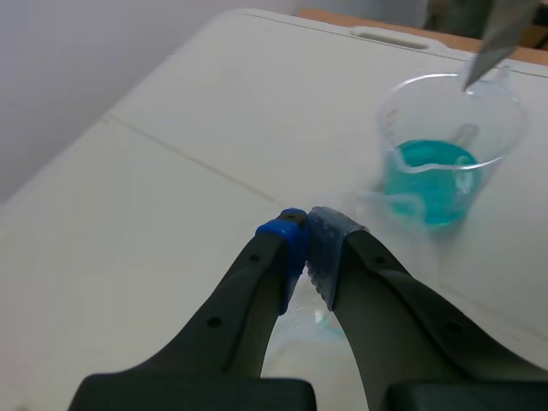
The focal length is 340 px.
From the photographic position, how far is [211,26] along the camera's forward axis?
54.0 centimetres

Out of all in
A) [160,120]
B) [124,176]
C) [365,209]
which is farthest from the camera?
[160,120]

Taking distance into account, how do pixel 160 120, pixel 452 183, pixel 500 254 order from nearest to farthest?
pixel 452 183 < pixel 500 254 < pixel 160 120

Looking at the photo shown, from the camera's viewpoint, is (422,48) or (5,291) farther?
(422,48)

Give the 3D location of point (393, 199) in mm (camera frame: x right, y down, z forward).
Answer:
(100, -11, 288)

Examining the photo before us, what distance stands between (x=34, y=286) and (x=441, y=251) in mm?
382

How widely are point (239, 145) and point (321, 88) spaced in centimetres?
12.5

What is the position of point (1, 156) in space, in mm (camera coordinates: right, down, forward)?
(-415, -84, 502)

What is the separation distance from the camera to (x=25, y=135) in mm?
517

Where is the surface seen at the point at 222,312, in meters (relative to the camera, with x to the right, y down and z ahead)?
(-0.012, 0.022, 0.072)

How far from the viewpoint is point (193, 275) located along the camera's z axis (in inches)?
12.13

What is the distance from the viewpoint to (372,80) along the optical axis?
0.399m

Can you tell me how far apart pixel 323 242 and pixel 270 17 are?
1.679 ft

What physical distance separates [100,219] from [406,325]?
0.367 metres

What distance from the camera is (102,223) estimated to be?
361 millimetres

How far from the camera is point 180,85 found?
47.2 centimetres

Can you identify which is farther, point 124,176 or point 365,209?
point 124,176

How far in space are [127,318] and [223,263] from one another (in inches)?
3.79

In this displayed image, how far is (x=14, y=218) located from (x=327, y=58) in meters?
0.430

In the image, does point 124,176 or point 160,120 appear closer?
point 124,176

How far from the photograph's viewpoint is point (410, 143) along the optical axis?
0.986ft

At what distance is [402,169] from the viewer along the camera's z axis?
24.7 cm

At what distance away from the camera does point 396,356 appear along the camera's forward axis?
0.248 feet
